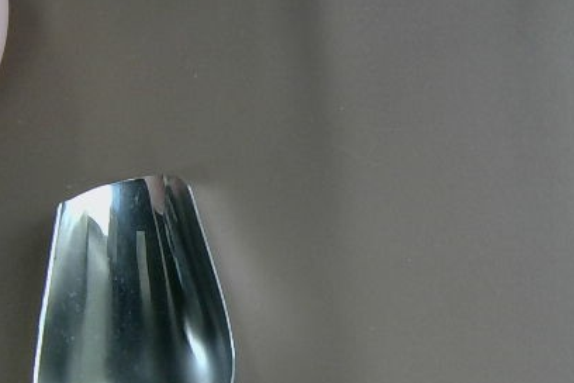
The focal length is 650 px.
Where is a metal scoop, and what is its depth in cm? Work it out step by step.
Position in the image: (132, 348)
Opposite edges: (35, 361), (234, 382)
Span in pixels = sqrt((234 - 35)**2 + (382 - 361)**2) = 200 px
Physical span ~ 9.8 cm
Distance from the camera = focal length * physical span / span in pixels = 650 * 9.8 / 200 = 31.9 cm
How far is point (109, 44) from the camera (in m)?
0.348
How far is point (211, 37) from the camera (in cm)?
34.5
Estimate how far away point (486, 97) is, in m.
0.334
